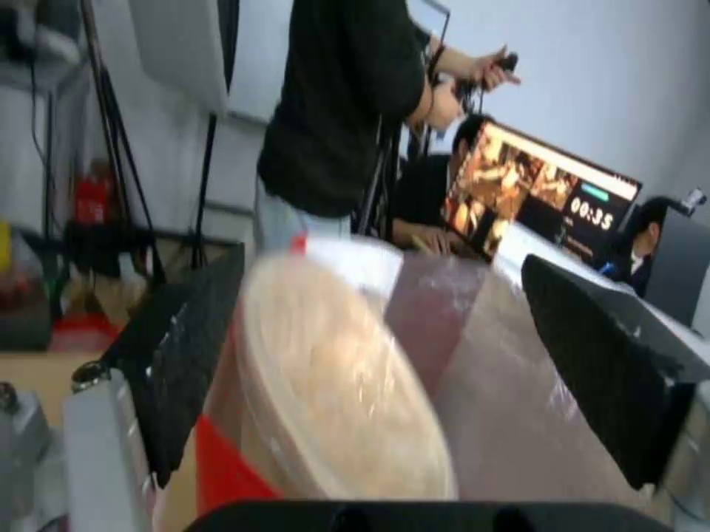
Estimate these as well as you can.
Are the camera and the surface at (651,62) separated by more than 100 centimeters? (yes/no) yes
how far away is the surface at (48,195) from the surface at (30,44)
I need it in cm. 54.0
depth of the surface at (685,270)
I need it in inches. 53.7
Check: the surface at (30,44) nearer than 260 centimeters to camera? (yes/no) yes
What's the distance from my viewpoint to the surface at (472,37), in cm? 285.2
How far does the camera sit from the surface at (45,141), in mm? 1273
